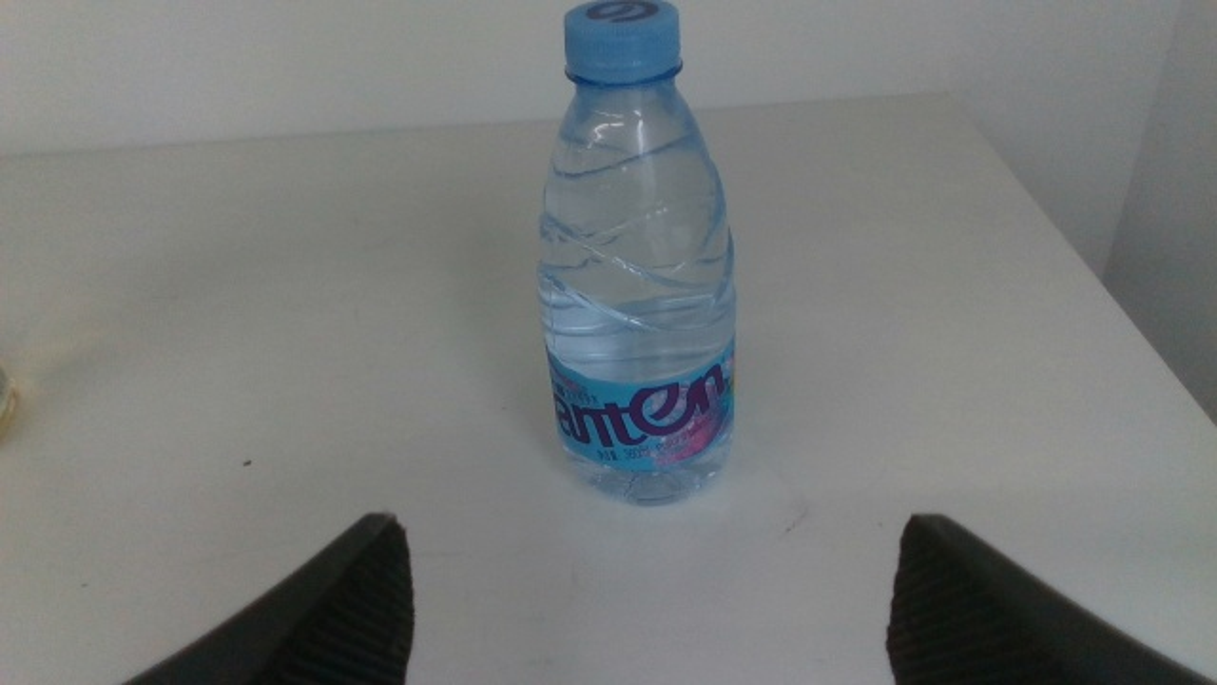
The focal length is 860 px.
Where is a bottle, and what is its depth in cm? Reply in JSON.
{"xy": [636, 288], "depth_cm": 26.1}
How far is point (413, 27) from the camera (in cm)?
58.7
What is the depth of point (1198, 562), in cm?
28.2
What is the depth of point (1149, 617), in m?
0.267
